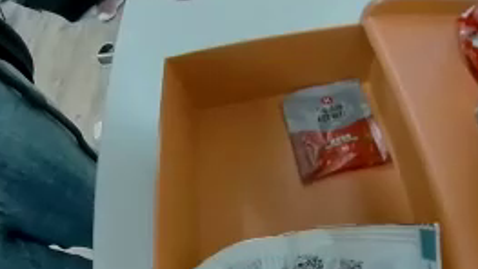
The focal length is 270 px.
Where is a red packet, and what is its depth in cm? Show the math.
Pixel: (333, 129)
Endpoints: (289, 140), (372, 119)
Size in the image = √((372 - 289)² + (140 - 119)²) = 86 px
Physical size ≈ 5.9 cm
Distance from the camera = focal length × physical size / size in the image = 270 × 5.9 / 86 = 18.5 cm
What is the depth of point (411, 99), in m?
0.120
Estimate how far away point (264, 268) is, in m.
0.116
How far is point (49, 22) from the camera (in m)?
1.581
